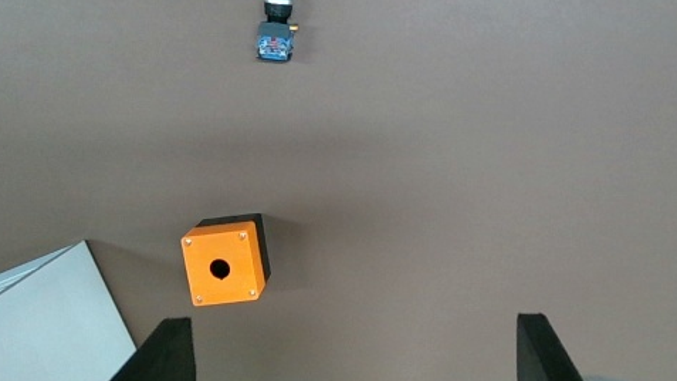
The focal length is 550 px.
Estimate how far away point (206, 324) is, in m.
0.658
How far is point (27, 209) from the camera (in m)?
0.637
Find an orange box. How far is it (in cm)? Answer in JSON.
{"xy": [226, 258], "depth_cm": 58.0}
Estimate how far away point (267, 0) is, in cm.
57.6
